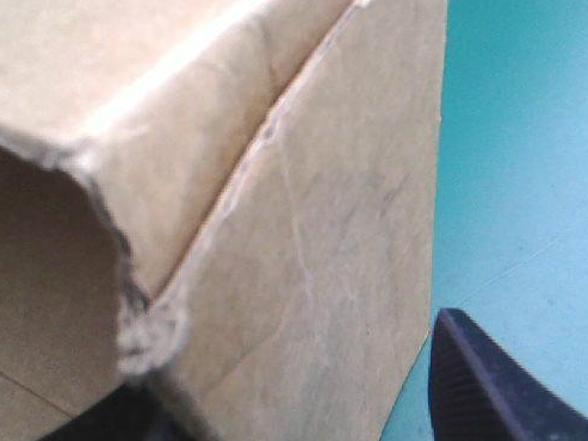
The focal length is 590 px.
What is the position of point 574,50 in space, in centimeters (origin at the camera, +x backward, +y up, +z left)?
(-32.5, 9.6, -15.9)

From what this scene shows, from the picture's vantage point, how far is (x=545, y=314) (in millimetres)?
249

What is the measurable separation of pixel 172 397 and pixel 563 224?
0.239 meters

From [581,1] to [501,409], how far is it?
1.113 ft

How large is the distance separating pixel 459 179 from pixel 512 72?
8.1 cm

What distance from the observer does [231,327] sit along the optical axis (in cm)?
8.3

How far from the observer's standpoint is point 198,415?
8.4 cm

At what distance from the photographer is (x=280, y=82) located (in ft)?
0.252

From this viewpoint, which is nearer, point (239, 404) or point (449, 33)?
point (239, 404)

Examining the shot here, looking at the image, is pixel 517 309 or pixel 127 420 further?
pixel 517 309

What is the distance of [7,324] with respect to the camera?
254mm

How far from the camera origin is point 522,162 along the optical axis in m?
0.291

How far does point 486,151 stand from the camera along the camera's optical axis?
0.298m

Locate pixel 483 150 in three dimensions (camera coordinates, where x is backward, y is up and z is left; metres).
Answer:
(-0.299, 0.036, -0.098)

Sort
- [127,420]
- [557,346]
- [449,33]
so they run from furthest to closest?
[449,33] > [557,346] > [127,420]

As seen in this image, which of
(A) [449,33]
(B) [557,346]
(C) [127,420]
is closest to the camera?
(C) [127,420]

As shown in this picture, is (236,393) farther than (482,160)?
No

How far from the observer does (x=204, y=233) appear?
0.071m

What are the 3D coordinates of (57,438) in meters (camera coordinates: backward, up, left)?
(-0.075, -0.026, 0.029)

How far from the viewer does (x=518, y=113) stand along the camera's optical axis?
308mm

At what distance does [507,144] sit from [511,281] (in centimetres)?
7.8

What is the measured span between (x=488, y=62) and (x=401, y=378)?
0.640 ft

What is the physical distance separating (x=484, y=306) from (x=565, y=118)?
118mm
